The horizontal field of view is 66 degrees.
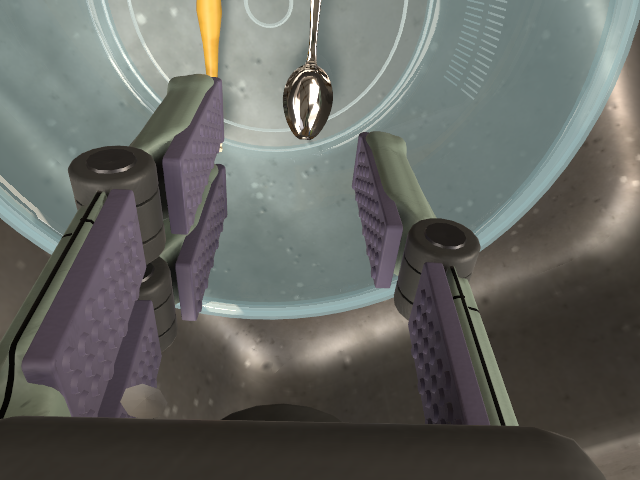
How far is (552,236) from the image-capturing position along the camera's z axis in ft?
1.181

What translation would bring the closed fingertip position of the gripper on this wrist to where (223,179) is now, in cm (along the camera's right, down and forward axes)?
(-2.1, -0.4, 1.5)

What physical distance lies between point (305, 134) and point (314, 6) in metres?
0.072

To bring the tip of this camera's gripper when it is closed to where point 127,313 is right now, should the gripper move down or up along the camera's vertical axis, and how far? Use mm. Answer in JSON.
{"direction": "down", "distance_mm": 27}

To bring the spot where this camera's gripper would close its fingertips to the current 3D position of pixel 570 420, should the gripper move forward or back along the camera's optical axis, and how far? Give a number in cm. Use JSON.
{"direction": "forward", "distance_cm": 17.2}

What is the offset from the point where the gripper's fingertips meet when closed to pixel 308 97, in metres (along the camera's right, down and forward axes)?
(0.001, -0.069, 0.156)

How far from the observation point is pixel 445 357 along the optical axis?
7.8 cm

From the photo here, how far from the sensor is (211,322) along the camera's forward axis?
1.263 ft

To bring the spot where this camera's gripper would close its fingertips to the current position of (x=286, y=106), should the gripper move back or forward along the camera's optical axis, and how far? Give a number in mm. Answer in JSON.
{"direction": "forward", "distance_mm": 153}

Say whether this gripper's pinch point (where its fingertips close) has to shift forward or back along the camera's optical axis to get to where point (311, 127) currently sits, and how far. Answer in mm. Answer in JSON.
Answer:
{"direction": "forward", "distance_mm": 163}

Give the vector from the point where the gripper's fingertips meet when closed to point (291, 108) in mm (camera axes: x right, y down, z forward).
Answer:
(-8, -62, 156)

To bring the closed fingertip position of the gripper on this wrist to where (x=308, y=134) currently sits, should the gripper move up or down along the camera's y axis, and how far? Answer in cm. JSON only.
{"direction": "up", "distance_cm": 4.9}

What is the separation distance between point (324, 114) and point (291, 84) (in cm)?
2.6

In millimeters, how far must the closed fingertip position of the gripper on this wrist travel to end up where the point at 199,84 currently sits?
34

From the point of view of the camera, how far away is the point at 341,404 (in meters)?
0.393

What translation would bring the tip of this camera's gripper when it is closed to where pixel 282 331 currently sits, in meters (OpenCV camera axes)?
(-0.023, 0.091, 0.281)

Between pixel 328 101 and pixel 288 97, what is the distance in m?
0.023

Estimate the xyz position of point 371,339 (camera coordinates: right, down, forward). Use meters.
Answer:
(0.043, 0.083, 0.409)

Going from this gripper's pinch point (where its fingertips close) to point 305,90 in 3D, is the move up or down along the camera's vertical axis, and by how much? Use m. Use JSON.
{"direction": "up", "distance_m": 0.072}

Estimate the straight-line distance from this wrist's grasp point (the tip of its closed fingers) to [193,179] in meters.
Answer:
0.034
